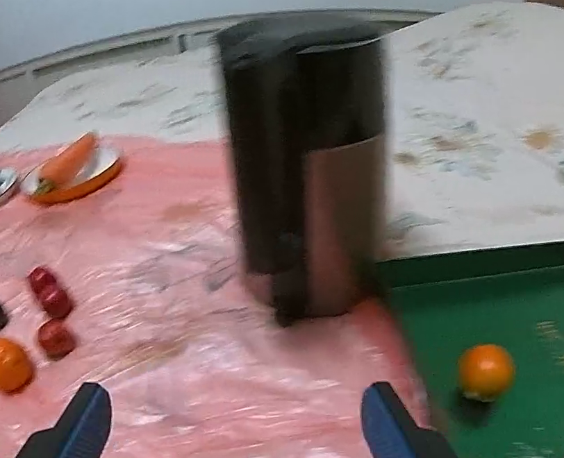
(1) Which one is closer to the lens, the spot at pixel column 173, row 129 or the spot at pixel column 89, row 377, in this image?
Solution: The spot at pixel column 89, row 377 is nearer the lens.
(2) In this photo, does the dark kettle located at column 308, row 171 lie less than 20 inches from the point the shot was taken from?
Solution: Yes
(3) Is it the spot at pixel column 183, row 4 or the spot at pixel column 139, row 91 that's closer to the camera?
Solution: The spot at pixel column 139, row 91 is the nearer one.
(4) What is the distance between the camera and the spot at pixel column 521, row 337, in inches?
Solution: I'd say 12.3 inches.
